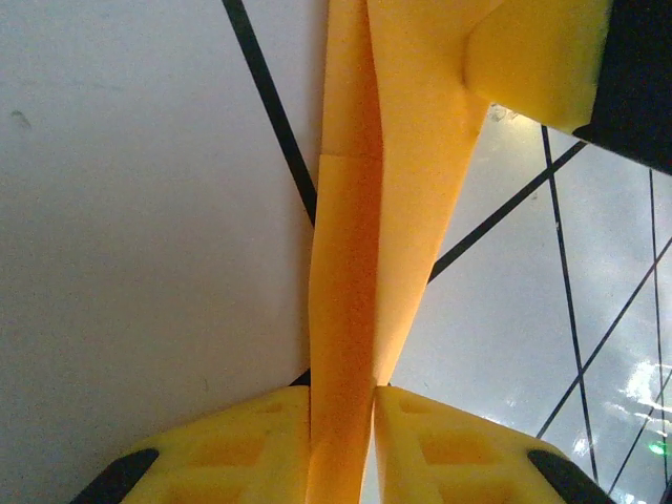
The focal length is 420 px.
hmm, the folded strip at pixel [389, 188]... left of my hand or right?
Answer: right
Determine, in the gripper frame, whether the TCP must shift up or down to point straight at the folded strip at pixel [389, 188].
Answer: up
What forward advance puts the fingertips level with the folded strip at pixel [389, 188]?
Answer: about 2.0 cm
